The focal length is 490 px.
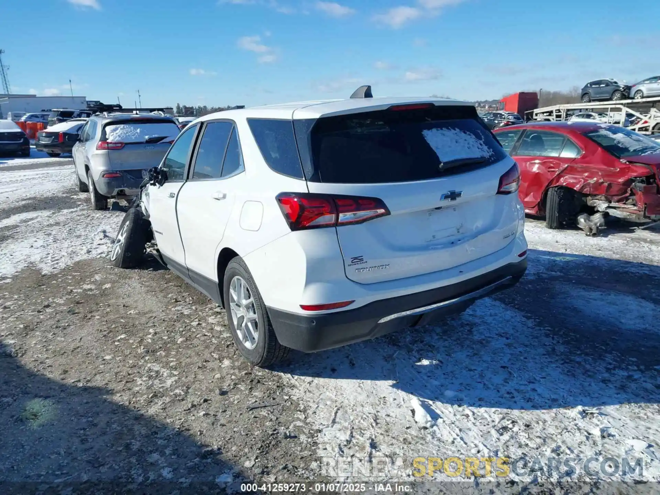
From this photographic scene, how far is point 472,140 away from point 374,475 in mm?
2309

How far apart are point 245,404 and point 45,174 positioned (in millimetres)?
16798

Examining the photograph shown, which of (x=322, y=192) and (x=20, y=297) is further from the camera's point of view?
(x=20, y=297)

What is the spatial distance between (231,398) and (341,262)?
1.25 m

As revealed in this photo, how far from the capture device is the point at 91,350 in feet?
13.1

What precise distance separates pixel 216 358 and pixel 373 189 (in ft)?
6.24

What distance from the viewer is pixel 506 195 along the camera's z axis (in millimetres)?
3498

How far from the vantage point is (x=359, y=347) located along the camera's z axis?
388 centimetres

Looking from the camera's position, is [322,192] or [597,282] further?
[597,282]

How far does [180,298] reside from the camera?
5.09m

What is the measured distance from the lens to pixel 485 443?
2.71m

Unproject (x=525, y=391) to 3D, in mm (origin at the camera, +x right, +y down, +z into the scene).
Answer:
(1265, 933, 3164)

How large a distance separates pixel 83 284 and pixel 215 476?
384cm

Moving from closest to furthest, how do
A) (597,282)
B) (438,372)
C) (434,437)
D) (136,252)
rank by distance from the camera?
(434,437) → (438,372) → (597,282) → (136,252)

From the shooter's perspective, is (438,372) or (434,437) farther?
(438,372)

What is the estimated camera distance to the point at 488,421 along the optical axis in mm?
2893

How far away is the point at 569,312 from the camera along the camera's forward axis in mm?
4344

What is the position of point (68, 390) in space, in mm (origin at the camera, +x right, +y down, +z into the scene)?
(-1823, 997, 3408)

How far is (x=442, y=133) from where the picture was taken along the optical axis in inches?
130

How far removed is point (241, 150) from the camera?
3.52 meters

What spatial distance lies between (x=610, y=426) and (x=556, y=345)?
3.29ft

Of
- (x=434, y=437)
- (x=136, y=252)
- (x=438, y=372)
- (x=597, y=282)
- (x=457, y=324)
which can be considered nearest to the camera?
(x=434, y=437)

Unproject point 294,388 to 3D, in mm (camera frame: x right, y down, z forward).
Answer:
(-245, 966, 3334)
